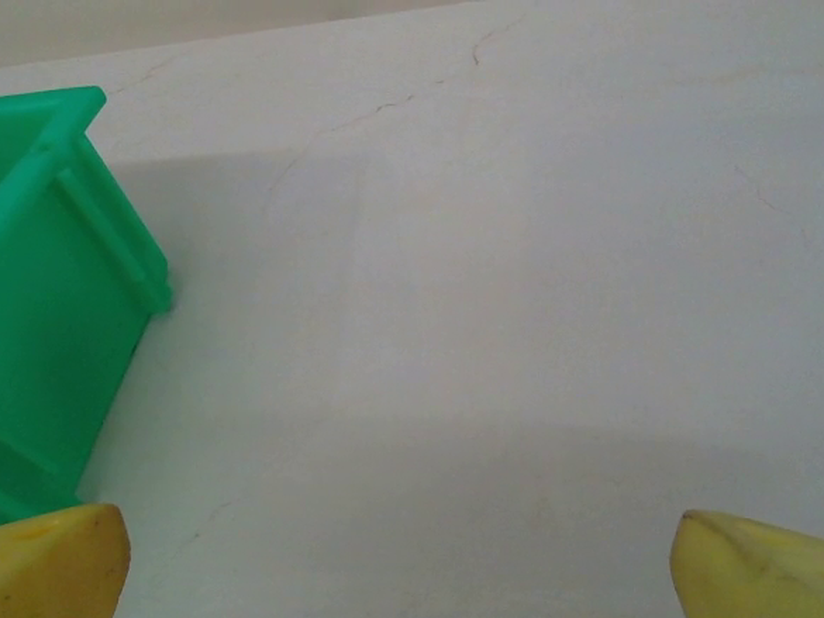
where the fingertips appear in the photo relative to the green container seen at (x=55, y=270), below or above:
below
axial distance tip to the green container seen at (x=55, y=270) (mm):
87
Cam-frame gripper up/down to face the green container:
up
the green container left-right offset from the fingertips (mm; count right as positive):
-104
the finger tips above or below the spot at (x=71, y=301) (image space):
below
